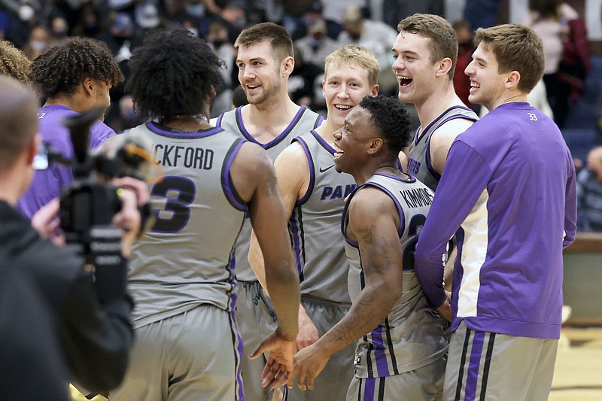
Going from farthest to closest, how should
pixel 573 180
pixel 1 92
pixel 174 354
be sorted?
pixel 573 180
pixel 174 354
pixel 1 92

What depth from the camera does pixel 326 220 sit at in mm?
8977

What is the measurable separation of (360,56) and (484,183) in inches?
106

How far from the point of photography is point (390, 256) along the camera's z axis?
720 cm

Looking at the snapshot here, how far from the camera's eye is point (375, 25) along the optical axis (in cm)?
2286

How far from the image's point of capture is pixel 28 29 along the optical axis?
23.5m

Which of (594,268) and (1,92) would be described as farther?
(594,268)

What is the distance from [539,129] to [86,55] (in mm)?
2360

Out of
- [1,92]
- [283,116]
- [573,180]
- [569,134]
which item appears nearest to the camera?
[1,92]

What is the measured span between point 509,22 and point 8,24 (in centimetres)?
723

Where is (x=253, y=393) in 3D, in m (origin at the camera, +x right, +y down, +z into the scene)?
(-0.26, 1.06, 9.41)

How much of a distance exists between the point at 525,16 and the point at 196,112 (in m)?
17.3

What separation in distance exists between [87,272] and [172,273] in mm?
2557

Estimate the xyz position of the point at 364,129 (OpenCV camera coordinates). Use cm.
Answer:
(30, -33, 793)

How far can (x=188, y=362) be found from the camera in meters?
6.55

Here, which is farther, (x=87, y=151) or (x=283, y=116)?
(x=283, y=116)

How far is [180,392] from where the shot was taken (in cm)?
663

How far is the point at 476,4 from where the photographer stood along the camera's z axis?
24.0 meters

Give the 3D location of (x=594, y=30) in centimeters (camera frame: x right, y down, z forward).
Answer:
(450, -260, 2606)

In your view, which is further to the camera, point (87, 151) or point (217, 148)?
point (217, 148)

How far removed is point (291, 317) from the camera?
23.7 feet

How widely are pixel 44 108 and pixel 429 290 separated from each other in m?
2.13

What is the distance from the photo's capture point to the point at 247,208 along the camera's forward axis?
690 cm
